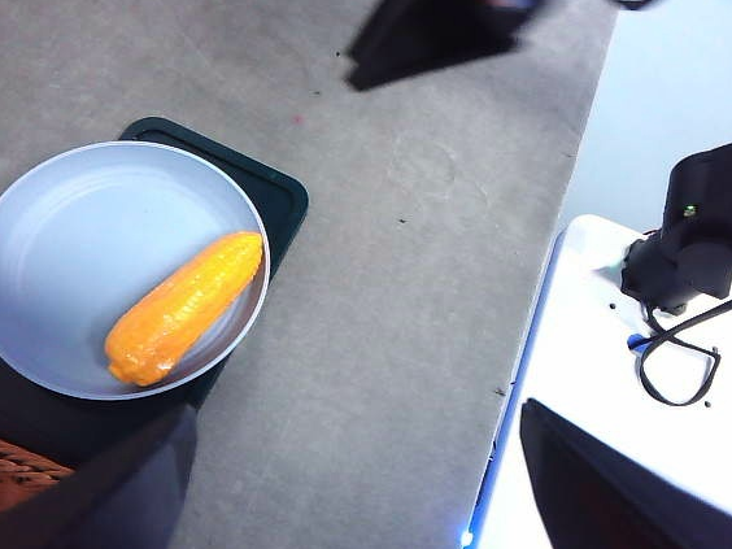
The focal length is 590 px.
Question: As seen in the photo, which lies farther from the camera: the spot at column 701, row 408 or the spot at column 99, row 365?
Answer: spot at column 701, row 408

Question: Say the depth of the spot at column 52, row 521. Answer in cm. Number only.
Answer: 7.8

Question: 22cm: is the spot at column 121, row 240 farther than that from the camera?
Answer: Yes

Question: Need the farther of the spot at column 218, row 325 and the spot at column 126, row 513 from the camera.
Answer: spot at column 218, row 325

